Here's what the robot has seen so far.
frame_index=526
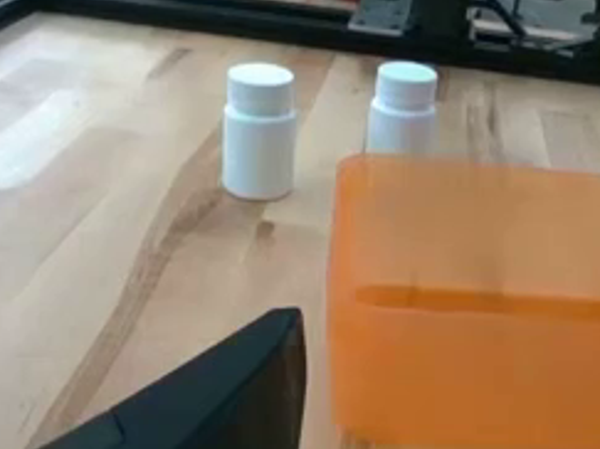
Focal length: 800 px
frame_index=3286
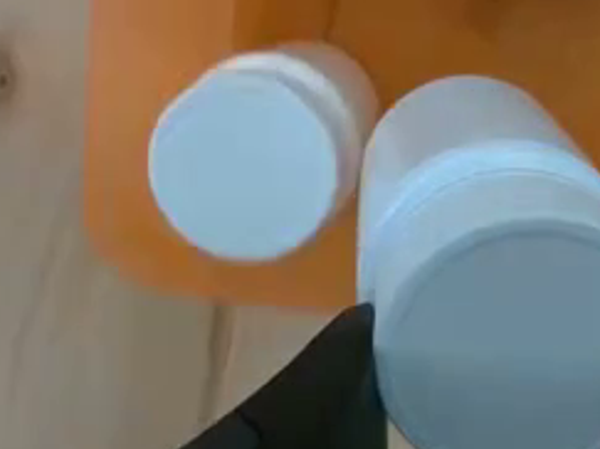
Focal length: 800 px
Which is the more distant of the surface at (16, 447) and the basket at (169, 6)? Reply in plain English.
That would be the surface at (16, 447).

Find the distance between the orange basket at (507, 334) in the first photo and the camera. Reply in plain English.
Maybe 27.0 centimetres.

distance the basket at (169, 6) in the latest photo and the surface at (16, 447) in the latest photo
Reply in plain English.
Looks like 16.5 centimetres.

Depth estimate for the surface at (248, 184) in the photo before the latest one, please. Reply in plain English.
It's roughly 45.5 centimetres from the lens.

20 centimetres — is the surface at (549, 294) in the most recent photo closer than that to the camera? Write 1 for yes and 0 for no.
1

